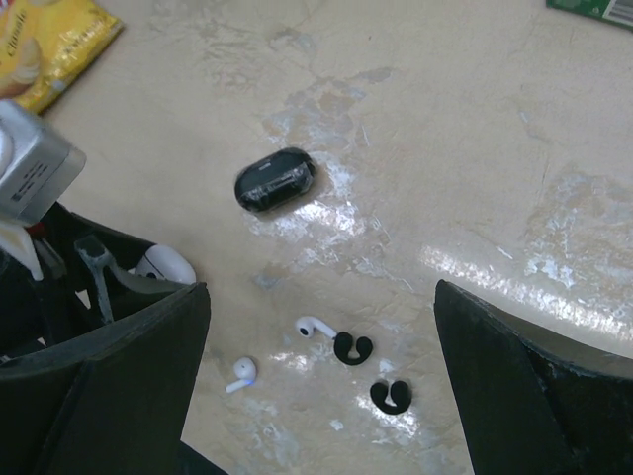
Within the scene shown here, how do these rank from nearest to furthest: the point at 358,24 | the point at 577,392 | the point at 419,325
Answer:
the point at 577,392 < the point at 419,325 < the point at 358,24

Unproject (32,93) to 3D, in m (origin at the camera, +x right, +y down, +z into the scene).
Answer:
(-0.300, -0.154, 0.395)

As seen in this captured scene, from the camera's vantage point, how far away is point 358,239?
0.292 metres

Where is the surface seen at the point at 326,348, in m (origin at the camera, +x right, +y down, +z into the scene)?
(0.002, 0.077, 0.284)

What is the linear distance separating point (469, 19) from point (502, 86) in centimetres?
6.4

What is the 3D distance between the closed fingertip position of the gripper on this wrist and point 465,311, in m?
0.055

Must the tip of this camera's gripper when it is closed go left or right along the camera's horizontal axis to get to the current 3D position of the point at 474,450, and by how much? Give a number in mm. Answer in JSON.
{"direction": "right", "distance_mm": 44}

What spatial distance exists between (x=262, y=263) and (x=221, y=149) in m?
0.112

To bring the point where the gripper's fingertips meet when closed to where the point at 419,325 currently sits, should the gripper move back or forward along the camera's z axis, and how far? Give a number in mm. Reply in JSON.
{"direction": "forward", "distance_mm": 119}

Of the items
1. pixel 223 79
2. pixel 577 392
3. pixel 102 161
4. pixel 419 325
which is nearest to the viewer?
pixel 577 392

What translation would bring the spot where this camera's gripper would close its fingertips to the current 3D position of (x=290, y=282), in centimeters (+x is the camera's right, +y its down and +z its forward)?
(-2.5, 1.2, 15.2)

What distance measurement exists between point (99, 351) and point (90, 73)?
0.437 metres

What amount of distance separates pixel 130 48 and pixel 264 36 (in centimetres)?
15.5

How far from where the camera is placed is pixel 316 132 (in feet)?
1.047

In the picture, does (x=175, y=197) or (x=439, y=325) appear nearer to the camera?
(x=439, y=325)

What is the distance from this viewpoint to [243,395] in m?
0.295

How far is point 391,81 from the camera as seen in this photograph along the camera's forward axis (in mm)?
309

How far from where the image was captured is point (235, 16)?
1.206 ft

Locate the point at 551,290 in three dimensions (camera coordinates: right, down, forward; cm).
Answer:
(14.7, 3.0, 24.9)

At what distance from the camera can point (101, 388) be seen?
0.253 feet

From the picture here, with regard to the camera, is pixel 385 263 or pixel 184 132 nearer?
pixel 385 263

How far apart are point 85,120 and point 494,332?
445 millimetres

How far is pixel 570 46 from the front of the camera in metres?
0.274

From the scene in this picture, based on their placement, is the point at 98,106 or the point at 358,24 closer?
the point at 358,24

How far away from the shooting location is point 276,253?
0.309 m

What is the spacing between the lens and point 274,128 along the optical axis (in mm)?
332

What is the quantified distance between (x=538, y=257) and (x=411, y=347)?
10.3cm
